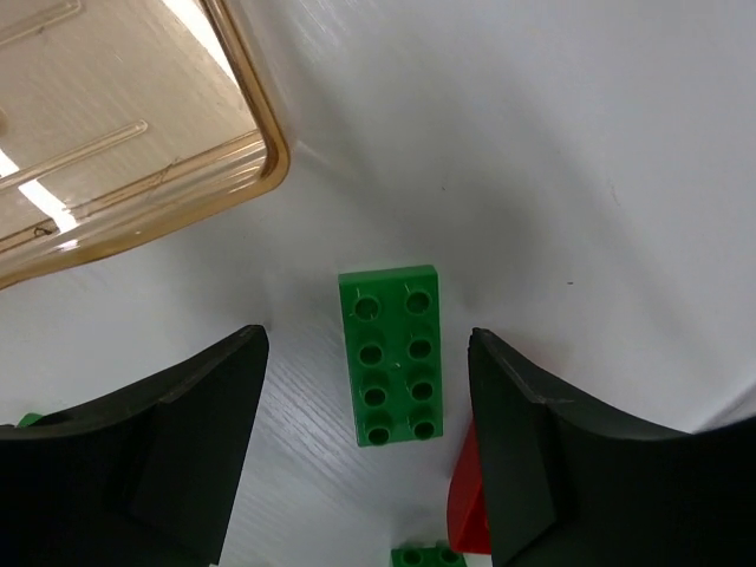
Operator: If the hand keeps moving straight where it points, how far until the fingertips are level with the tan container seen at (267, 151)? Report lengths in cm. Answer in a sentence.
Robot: For the fingertips to be even with the tan container seen at (267, 151), the arm must advance 3.6 centimeters.
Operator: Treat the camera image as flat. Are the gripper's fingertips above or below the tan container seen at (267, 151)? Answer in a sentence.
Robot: The gripper's fingertips appear below the tan container seen at (267, 151) in the camera image.
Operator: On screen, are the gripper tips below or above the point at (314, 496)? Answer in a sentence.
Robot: In the camera image, the gripper tips are above the point at (314, 496).
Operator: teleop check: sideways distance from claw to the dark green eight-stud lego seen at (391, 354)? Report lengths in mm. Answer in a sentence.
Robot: Laterally, the dark green eight-stud lego seen at (391, 354) lies away from the gripper tips by 11 millimeters right.
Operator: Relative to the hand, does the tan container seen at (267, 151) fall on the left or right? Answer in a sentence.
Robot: The tan container seen at (267, 151) lies to the gripper's left.
